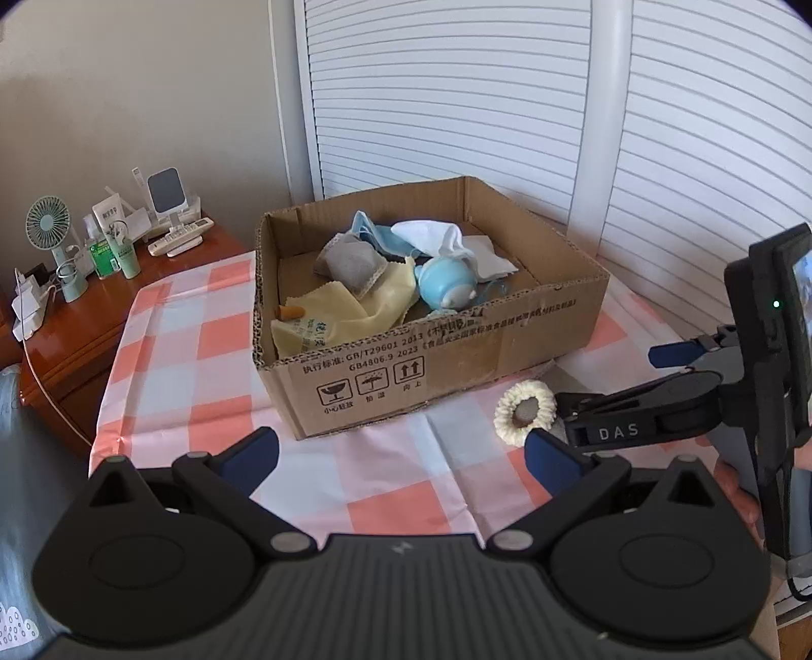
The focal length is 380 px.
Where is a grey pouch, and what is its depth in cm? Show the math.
Position in the image: (348, 260)
Edge pixels: (340, 282), (364, 242)
Span in pixels = sqrt((364 - 340)**2 + (282 - 242)**2) = 47 px
True span ~ 4.3 cm
Depth = focal length * true span / span in pixels = 380 * 4.3 / 47 = 34.8 cm
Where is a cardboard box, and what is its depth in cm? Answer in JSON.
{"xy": [379, 376], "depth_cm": 23.2}
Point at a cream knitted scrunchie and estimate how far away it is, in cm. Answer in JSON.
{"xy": [526, 390], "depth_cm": 23.2}
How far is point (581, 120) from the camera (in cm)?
39.6
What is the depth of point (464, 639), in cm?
3.7
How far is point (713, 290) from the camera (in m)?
0.336
